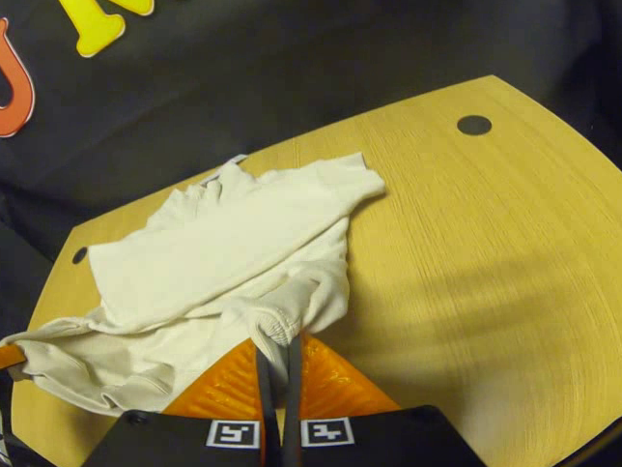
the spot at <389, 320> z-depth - 29.0 centimeters
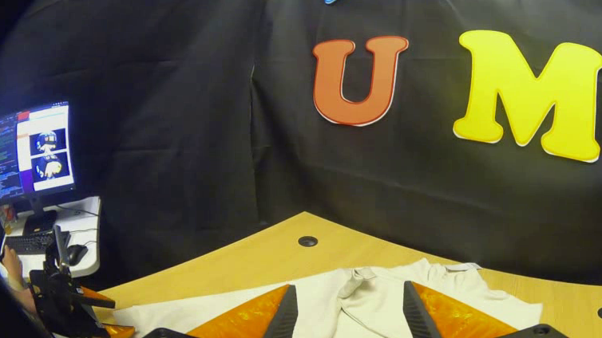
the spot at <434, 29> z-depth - 50.8 centimeters
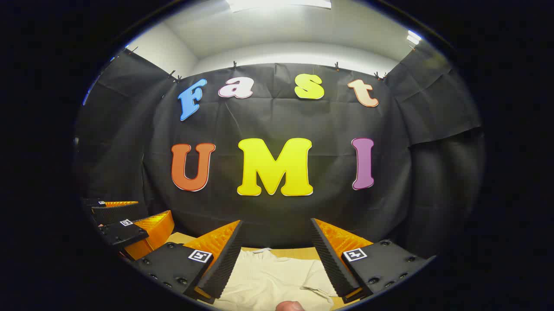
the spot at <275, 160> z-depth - 67.7 centimeters
